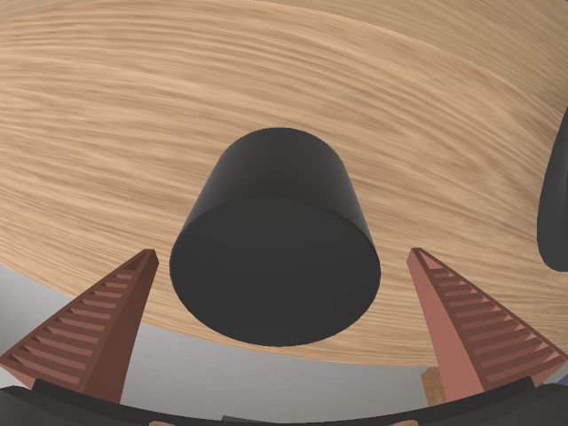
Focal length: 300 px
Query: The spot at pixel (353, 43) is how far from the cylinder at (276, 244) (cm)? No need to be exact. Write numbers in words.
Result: Seven centimetres.
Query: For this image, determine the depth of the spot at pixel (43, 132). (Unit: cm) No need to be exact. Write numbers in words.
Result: Ten centimetres.
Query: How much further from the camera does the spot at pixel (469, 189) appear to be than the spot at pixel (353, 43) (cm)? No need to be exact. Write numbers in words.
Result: Three centimetres.
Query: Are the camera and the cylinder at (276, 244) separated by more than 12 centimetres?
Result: No.
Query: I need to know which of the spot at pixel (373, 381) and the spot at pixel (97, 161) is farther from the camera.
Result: The spot at pixel (373, 381).
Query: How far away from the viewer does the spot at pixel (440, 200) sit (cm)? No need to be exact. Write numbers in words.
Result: Twelve centimetres.
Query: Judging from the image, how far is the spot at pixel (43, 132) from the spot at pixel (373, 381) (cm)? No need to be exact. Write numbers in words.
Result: One hundred ninety-seven centimetres.
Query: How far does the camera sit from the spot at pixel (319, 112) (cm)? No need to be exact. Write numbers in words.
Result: Ten centimetres.
